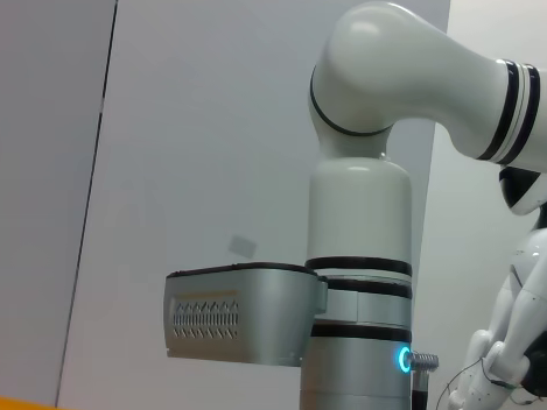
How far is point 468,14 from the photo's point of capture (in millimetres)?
2510

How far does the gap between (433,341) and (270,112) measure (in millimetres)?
1802

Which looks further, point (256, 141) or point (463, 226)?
point (463, 226)

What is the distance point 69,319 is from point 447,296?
71.45 inches

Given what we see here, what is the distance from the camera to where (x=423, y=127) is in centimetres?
79.8

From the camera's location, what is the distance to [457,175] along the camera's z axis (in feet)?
8.140

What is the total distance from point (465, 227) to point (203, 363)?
1.802m

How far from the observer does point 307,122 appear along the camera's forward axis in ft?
2.688

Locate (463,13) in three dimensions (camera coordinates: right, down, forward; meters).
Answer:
(0.665, -0.673, 2.513)

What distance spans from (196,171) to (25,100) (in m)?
0.210

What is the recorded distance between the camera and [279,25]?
2.735 ft

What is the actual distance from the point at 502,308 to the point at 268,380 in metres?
1.449

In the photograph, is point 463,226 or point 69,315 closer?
point 69,315

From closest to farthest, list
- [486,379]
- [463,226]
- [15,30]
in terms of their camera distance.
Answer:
1. [15,30]
2. [486,379]
3. [463,226]

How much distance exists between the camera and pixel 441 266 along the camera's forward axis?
246.3 centimetres

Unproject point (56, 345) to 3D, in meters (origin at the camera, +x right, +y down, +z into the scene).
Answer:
(-0.253, 0.165, 0.832)

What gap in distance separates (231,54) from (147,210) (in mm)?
210

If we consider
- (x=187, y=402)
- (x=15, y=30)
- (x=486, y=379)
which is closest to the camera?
(x=15, y=30)

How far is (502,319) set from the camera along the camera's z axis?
2.067 metres

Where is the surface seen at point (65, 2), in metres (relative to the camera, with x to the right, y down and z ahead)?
(-0.221, -0.216, 0.764)

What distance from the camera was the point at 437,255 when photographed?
2.470 metres

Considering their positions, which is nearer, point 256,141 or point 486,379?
point 256,141

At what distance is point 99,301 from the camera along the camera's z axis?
84.5 centimetres
